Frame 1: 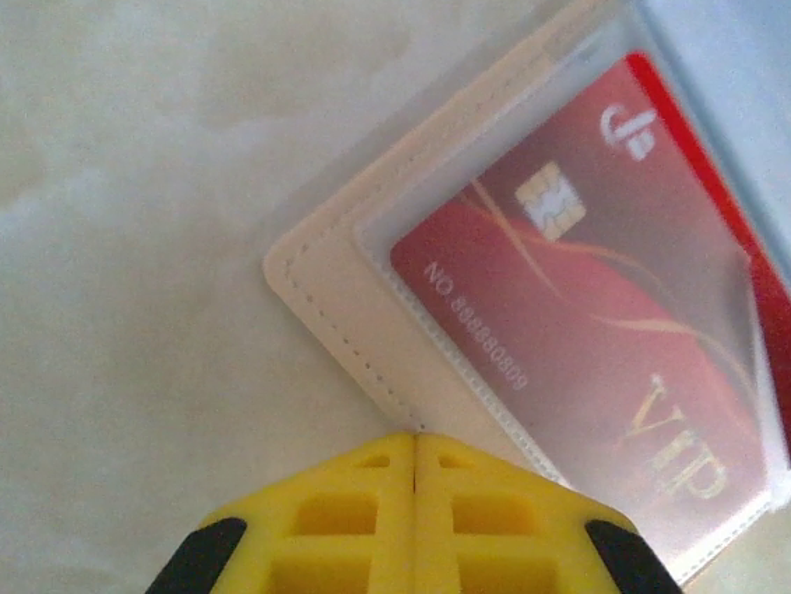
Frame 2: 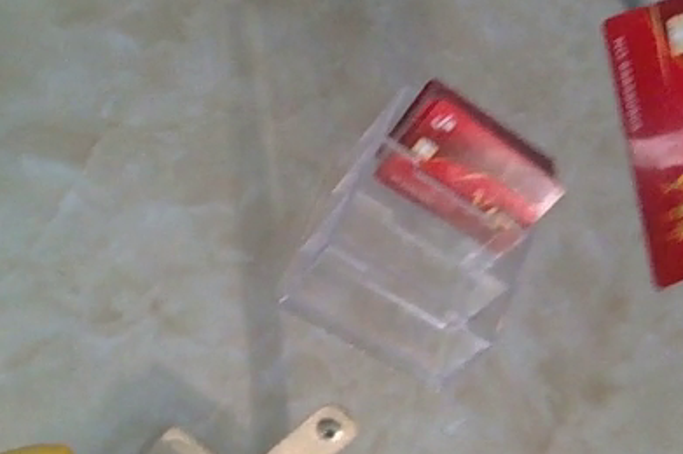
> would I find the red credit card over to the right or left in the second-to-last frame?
Right.
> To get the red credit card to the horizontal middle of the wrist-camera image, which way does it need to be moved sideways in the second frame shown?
Left.
